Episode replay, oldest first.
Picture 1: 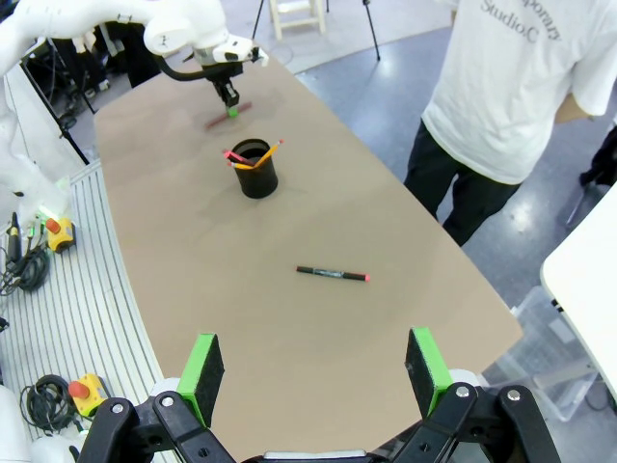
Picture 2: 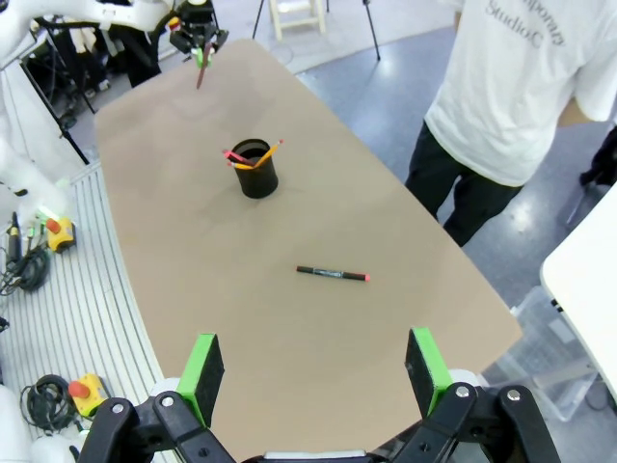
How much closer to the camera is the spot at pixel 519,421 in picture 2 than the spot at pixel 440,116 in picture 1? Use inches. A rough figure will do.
31 inches.

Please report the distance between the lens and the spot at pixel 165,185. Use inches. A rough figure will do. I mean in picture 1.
31 inches.

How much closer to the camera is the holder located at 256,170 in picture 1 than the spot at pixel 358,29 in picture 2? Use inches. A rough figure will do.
80 inches.

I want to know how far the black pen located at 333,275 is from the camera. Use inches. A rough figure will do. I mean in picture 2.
25 inches.

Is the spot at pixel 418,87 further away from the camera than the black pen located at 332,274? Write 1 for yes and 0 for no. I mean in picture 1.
1

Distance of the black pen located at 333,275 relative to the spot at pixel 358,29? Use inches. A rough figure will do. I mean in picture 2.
112 inches.

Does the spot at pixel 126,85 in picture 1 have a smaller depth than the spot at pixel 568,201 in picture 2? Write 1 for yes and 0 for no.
0

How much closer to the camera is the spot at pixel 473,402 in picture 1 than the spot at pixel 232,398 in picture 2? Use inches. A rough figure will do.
18 inches.

